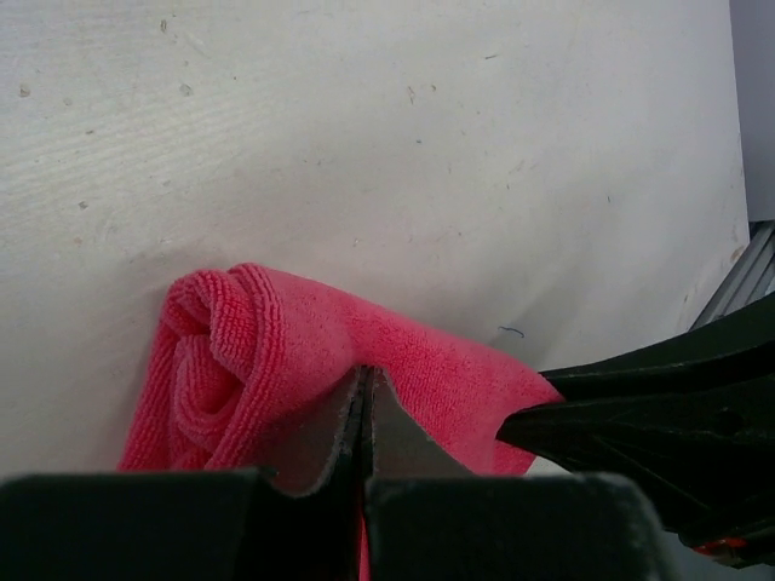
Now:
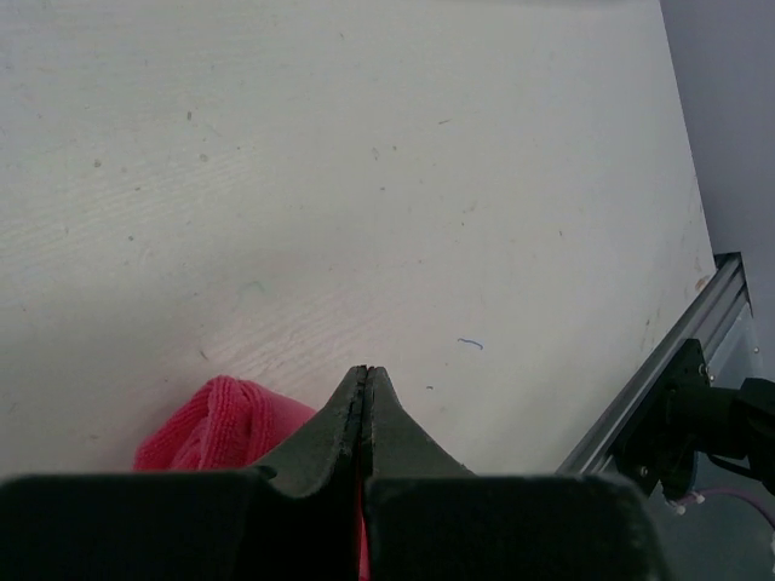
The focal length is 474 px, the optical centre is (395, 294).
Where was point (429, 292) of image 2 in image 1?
[469, 271]
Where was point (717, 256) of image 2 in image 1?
[752, 223]
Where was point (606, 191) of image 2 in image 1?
[655, 150]
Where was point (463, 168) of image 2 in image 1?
[510, 117]
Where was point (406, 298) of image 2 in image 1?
[443, 279]
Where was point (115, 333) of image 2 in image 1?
[65, 341]
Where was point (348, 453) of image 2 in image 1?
on the gripper
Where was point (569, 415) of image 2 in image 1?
hidden
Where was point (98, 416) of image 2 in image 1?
[45, 458]
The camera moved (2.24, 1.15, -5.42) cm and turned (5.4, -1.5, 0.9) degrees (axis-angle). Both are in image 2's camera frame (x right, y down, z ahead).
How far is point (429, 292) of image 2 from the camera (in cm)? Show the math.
Same point in image 1: (469, 271)
Lens distortion: small
Without the rotation = (469, 271) rotated by (-5.4, 1.5, -0.9) degrees = (482, 314)
Disparity in x = 482 - 429 = 53 px
Pixels from centre = 482 - 395 = 87 px
Depth = (focal length * move right - pixels from centre * move ahead) / disparity = (474 * 2.24 - 87 * (-5.42)) / 53 = (1061.76 - (-471.54)) / 53 = 1533.3 / 53 = 28.9 cm
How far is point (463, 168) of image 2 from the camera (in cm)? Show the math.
Same point in image 1: (510, 117)
Lens distortion: small
Without the rotation = (510, 117) rotated by (-5.4, 1.5, -0.9) degrees = (517, 164)
Disparity in x = 517 - 463 = 54 px
Pixels from centre = 517 - 395 = 122 px
Depth = (focal length * move right - pixels from centre * move ahead) / disparity = (474 * 2.24 - 122 * (-5.42)) / 54 = (1061.76 - (-661.24)) / 54 = 1723 / 54 = 31.9 cm
